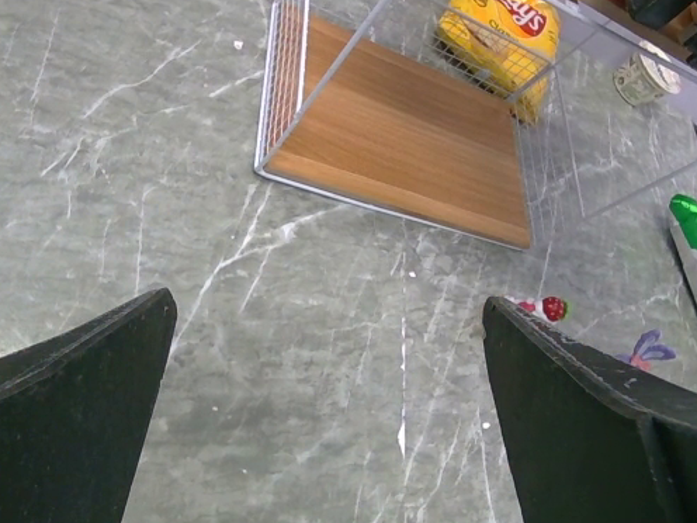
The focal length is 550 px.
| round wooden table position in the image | Not in this picture |
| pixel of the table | x=329, y=307 |
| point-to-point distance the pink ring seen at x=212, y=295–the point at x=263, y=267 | Not in the image |
